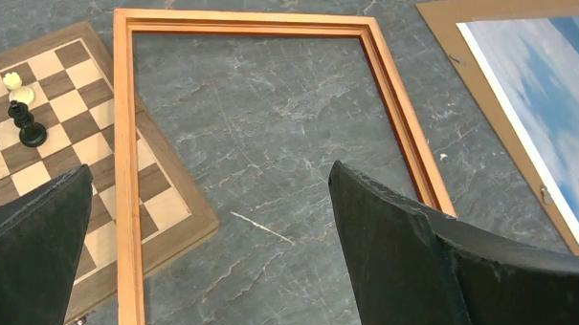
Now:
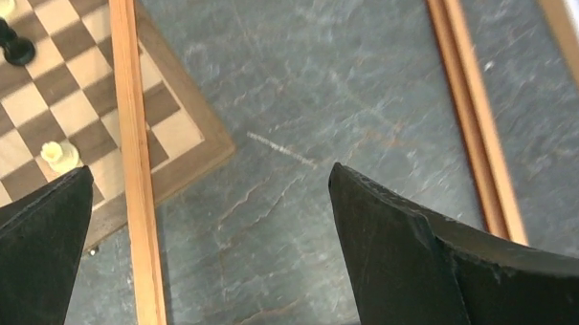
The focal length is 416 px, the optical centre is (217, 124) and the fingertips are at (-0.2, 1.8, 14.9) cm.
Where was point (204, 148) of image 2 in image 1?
[191, 221]
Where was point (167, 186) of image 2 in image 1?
[155, 256]
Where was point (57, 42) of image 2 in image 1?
[67, 128]
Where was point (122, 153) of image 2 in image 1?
[116, 223]
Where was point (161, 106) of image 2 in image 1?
[153, 184]
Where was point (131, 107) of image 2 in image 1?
[127, 182]
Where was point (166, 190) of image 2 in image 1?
[154, 260]
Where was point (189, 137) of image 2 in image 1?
[177, 211]
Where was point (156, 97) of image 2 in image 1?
[149, 176]
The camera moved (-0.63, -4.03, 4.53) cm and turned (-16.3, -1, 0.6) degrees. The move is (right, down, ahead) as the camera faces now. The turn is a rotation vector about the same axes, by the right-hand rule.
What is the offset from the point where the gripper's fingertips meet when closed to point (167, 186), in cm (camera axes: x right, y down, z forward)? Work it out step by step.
Match in image 1: (155, 256)
Lens distortion: small
With the camera's turn undone = (155, 256) rotated by (16.3, 1, -0.6) degrees = (166, 134)
Shift in y = 134 − 186 = -52 px
Pixels from centre = 134 − 124 = 10 px
Depth = (focal length × move down − pixels from centre × move ahead) / shift = (416 × (-4.03) − 10 × 4.53) / (-52) = (-1676.48 − 45.3) / (-52) = -1721.78 / (-52) = 33.1 cm
Right of the camera = (x − centre x) × depth / focal length = (167 − 217) × 33.1 / 416 = -4.0 cm
Down from the camera = (y − centre y) × depth / focal length = (186 − 124) × 33.1 / 416 = 4.9 cm
Offset = (right, down, depth) − fingertips = (-4.0, 4.9, 33.1) − (-0.2, 1.8, 14.9) = (-3.8, 3.1, 18.2) cm
Between the fingers? no
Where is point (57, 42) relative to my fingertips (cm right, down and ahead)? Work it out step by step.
Match in image 1: (67, 128)
Lens distortion: small
With the camera's turn undone = (67, 128) rotated by (16.3, 1, -0.6) degrees = (69, 9)
Shift in y = 9 − 42 = -33 px
Pixels from centre = 9 − 124 = -115 px
Depth = (focal length × move down − pixels from centre × move ahead) / shift = (416 × (-4.03) − (-115) × 4.53) / (-33) = (-1676.48 − (-520.95)) / (-33) = -1155.53 / (-33) = 35.0 cm
Right of the camera = (x − centre x) × depth / focal length = (57 − 217) × 35.0 / 416 = -13.5 cm
Down from the camera = (y − centre y) × depth / focal length = (42 − 124) × 35.0 / 416 = -6.9 cm
Offset = (right, down, depth) − fingertips = (-13.5, -6.9, 35.0) − (-0.2, 1.8, 14.9) = (-13.3, -8.7, 20.1) cm
Between the fingers? no
